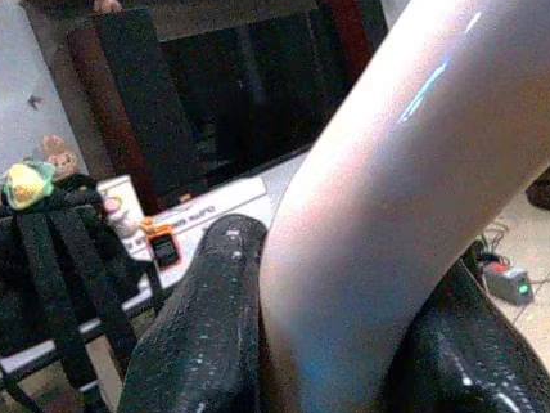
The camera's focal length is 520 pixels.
**Question:** Any idea how far the spot at pixel (x=354, y=272) is from the spot at pixel (x=303, y=239)? Answer in cm. Just the number.
**Answer:** 0.7

**Question:** The point near (x=437, y=170) from the spot at pixel (x=237, y=272), distance? Answer in cm. Just the number.
**Answer:** 2.9

**Question:** closest to cam between the spot at pixel (x=141, y=243) and the soft toy near (x=27, y=185)?
**Answer:** soft toy near (x=27, y=185)

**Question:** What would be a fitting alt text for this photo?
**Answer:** A glossy, pale, rounded object is held up close by a gripper, with a dark screen and a cluttered white surface behind it.

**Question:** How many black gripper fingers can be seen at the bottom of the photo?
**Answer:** Two fingers.

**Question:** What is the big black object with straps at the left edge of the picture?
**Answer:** It is a black backpack.

